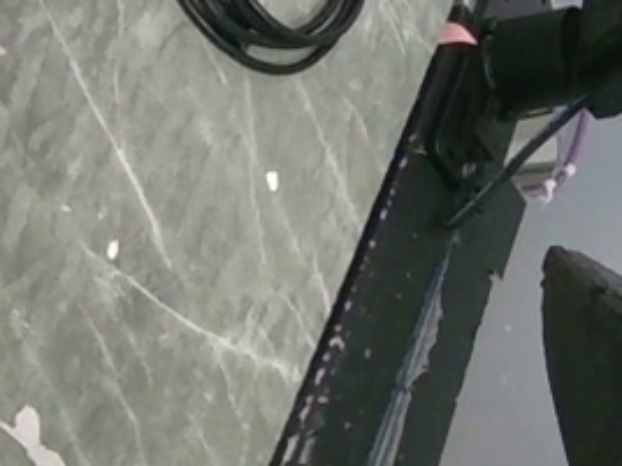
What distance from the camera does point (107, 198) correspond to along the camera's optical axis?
423 millimetres

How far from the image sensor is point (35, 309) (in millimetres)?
392

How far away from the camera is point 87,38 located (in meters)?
0.42

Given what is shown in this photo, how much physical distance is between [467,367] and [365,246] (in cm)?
11.5

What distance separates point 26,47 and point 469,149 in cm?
31.8

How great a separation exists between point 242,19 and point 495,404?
11.97 inches

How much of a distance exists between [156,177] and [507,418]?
1.049 ft

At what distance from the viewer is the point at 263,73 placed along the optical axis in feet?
1.65

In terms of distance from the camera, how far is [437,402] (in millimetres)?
592

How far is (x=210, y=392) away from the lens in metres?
0.46

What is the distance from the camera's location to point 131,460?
1.394ft

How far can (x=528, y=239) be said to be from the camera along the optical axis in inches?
27.26

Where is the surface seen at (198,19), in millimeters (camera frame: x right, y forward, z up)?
(-53, 464, 101)

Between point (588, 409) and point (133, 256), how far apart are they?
323 millimetres

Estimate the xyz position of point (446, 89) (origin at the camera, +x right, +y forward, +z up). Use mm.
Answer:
(84, 620, 90)

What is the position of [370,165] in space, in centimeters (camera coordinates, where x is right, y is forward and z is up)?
(3.3, 56.5, 3.9)

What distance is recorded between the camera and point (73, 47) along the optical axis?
16.25 inches

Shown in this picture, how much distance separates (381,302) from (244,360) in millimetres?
110
